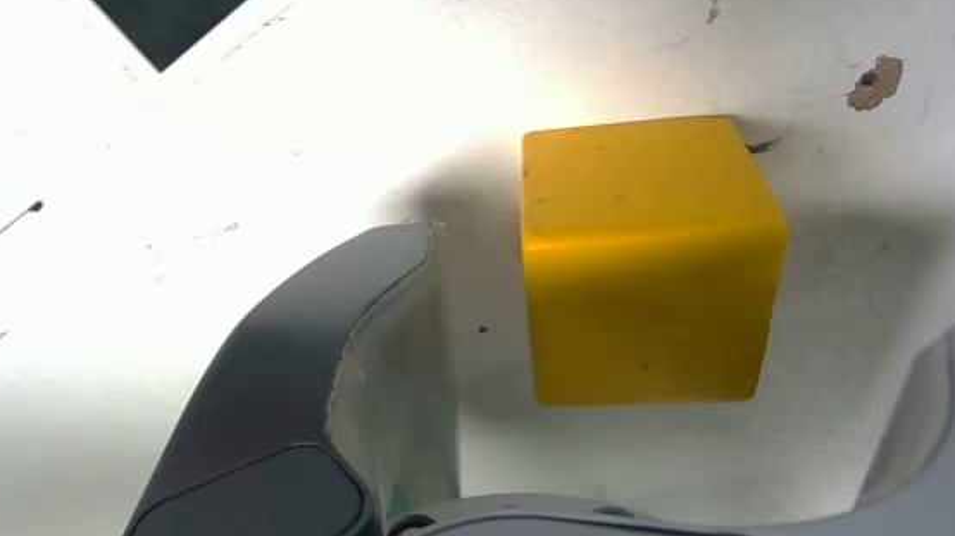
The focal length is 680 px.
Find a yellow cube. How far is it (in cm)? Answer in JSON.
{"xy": [654, 223], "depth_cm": 10.4}
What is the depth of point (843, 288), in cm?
15.3
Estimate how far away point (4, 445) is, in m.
0.225
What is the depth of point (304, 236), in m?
0.159
